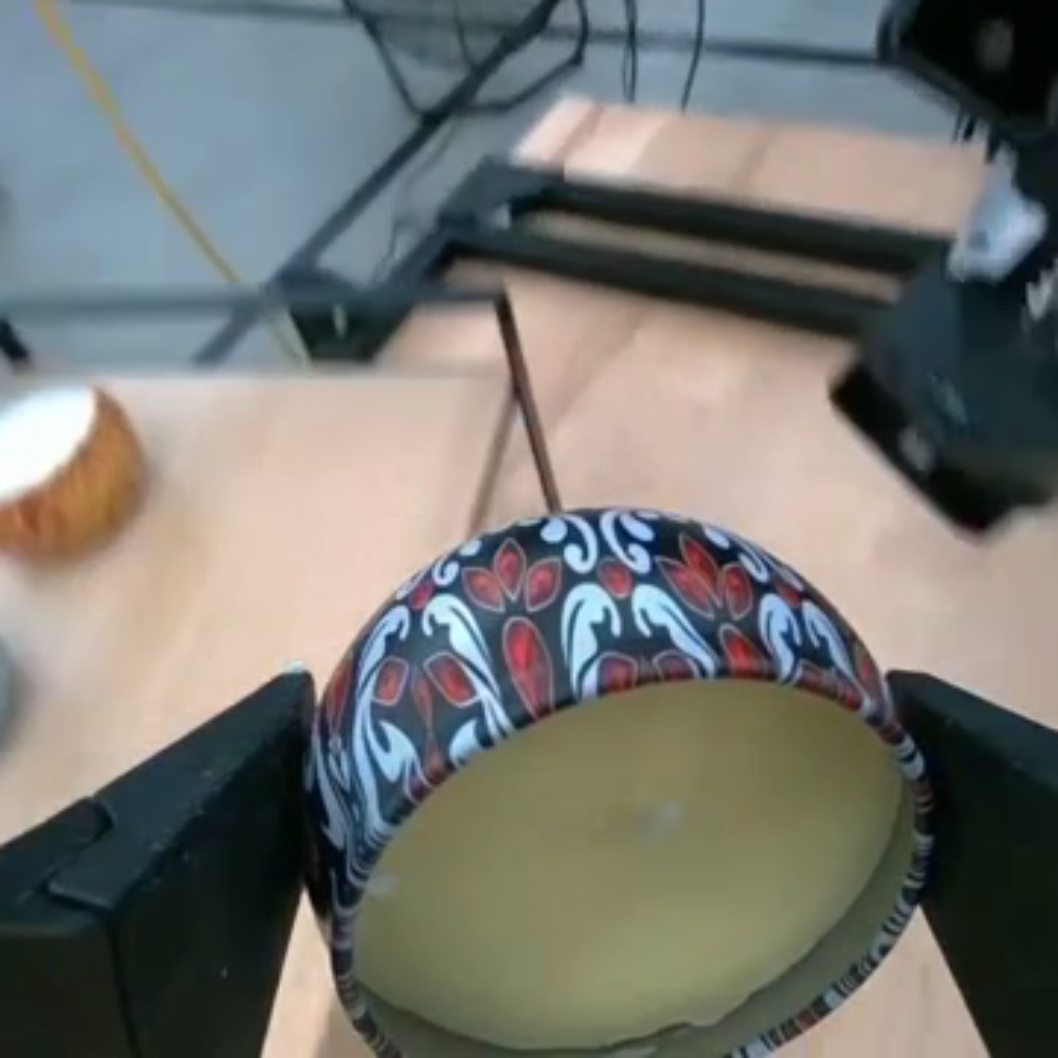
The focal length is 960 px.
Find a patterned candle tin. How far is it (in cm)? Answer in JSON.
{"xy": [618, 771], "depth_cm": 8.3}
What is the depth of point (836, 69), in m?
2.069
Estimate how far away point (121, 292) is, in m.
2.164
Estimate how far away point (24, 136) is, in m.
2.741
